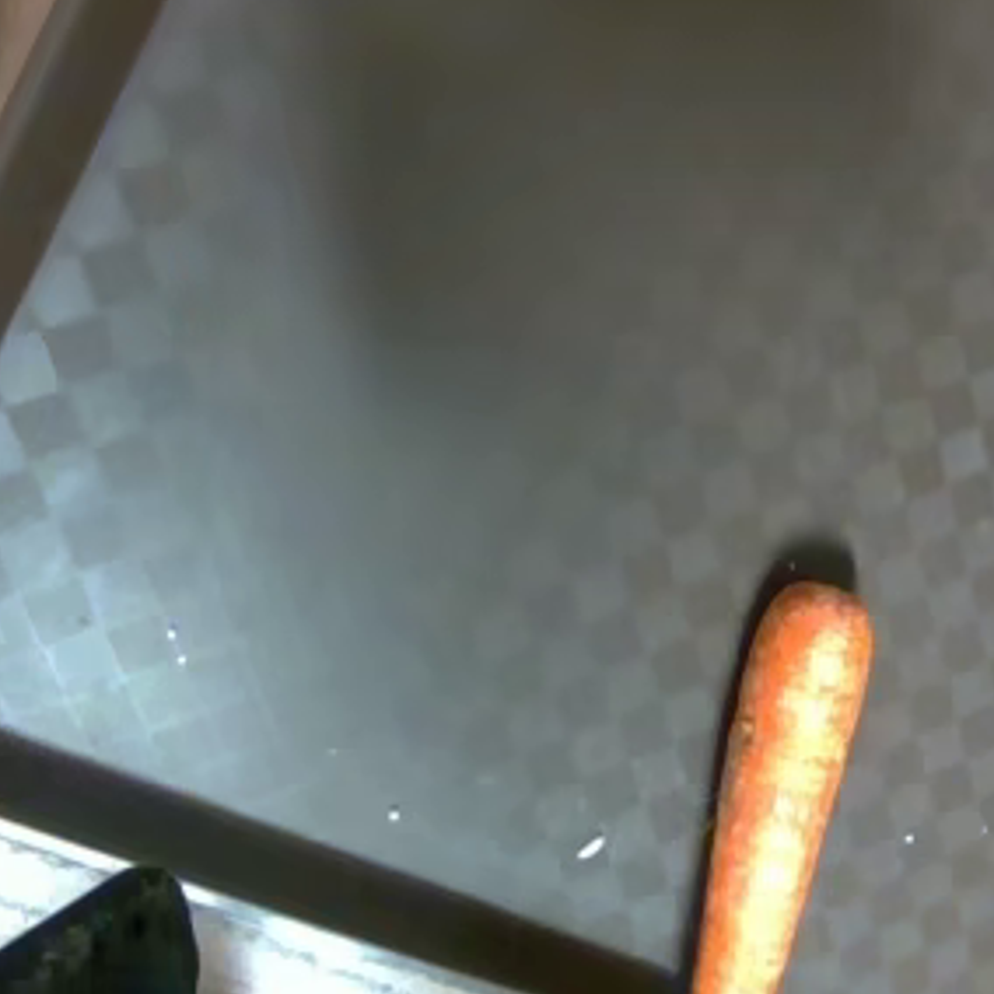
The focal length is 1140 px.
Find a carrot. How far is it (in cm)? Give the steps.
Pixel: (799, 708)
Edge pixels: (715, 849), (811, 872)
Size in pixels = √((811 − 715)² + (872 − 849)²) = 99 px
Physical size ≈ 2.3 cm
Distance = focal length × physical size ÷ size in pixels = 1140 × 2.3 ÷ 99 = 26.5 cm
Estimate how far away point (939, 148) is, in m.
0.274
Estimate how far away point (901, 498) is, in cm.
28.8
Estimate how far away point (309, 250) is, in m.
0.242
